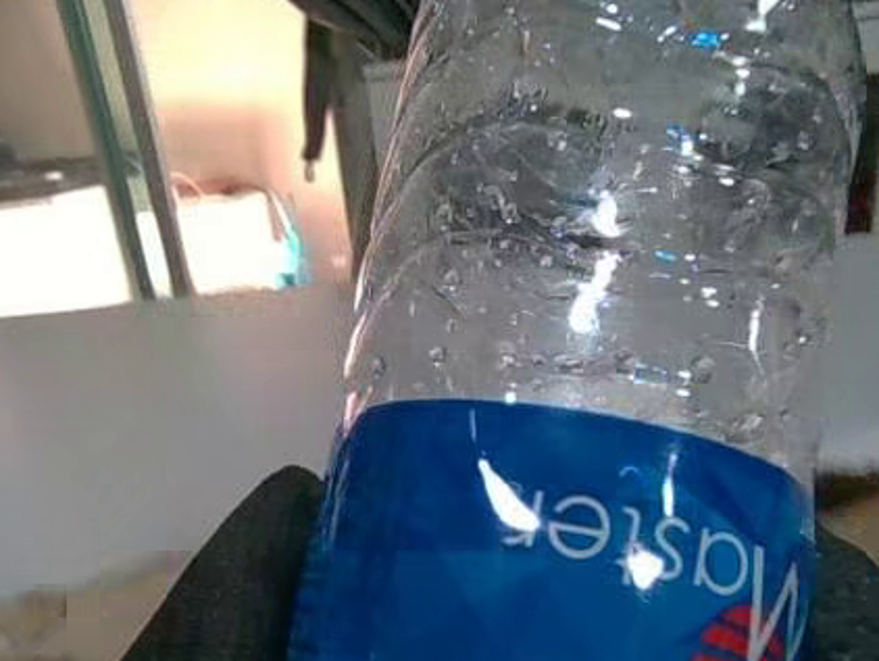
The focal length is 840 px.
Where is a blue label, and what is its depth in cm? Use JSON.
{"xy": [532, 566], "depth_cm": 6.4}
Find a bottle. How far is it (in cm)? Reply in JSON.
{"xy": [550, 611], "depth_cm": 6.4}
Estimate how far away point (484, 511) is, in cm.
6.6
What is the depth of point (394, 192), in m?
0.10
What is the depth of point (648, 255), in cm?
7.9
